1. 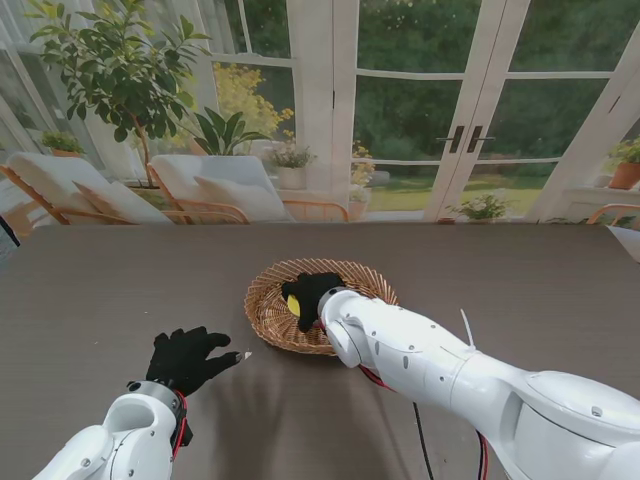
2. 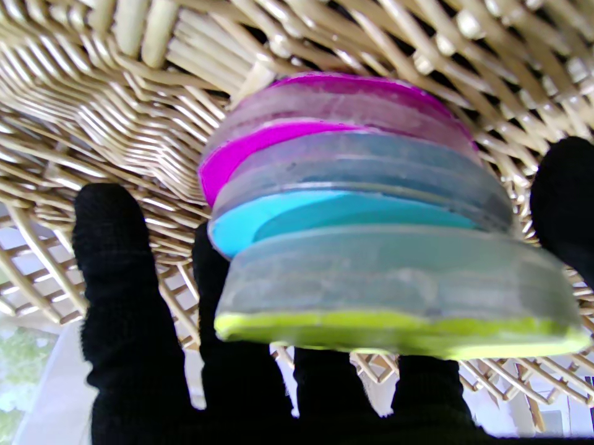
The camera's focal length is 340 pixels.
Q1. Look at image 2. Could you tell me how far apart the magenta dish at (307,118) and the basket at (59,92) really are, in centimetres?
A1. 7.9 centimetres

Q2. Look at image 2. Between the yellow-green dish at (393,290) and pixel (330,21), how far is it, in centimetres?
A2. I get 6.0 centimetres.

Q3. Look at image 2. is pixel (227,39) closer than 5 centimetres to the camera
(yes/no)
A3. No

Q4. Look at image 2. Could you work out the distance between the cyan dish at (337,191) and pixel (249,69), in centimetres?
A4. Roughly 4.7 centimetres.

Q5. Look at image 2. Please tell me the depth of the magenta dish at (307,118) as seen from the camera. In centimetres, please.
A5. I'd say 7.4 centimetres.

